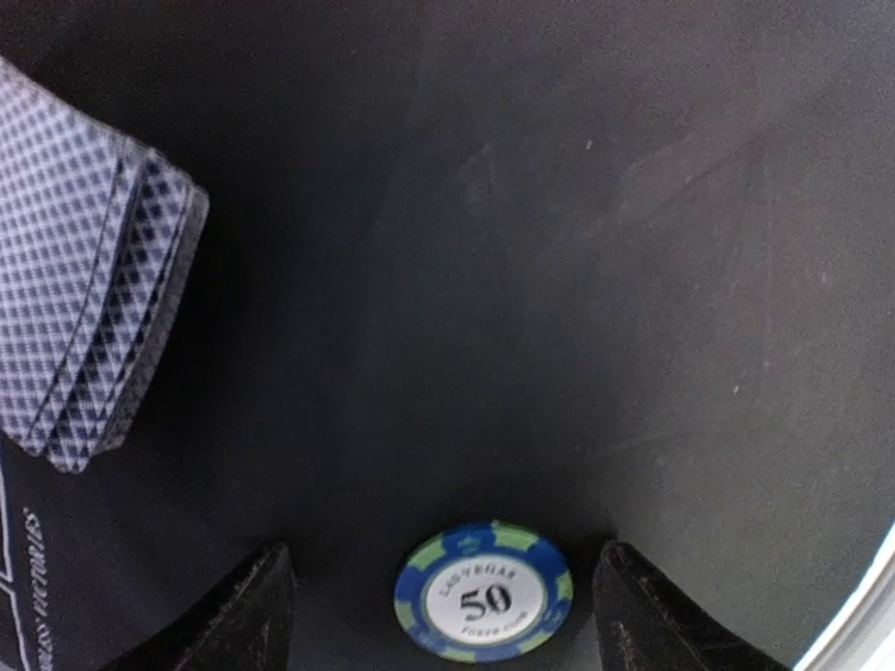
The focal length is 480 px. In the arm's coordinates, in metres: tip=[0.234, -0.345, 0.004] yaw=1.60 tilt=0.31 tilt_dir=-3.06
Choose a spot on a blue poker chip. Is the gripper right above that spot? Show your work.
Blue poker chip: at (483, 593)
Where the gripper would land: (445, 570)
Error right in the picture ≈ 0.009 m
Error up in the picture ≈ -0.005 m
Picture right, in the arm's axes = (cos(yaw), sin(yaw)) = (cos(1.60), sin(1.60)) = (-0.029, 1.000)
Picture up, in the arm's axes = (-sin(yaw), cos(yaw)) = (-1.000, -0.029)
Move = error right × picture right + error up × picture up = 0.009 × (-0.029, 1.000) + (-0.005) × (-1.000, -0.029) = (0.005, 0.009) m
New position = tip + move = (0.234, -0.345) + (0.005, 0.009) = (0.239, -0.336) m
Length of the move = √(0.005² + 0.009²) = 0.010 m
Lined up (within 0.02 m)? 0.010 < 0.02, so yes
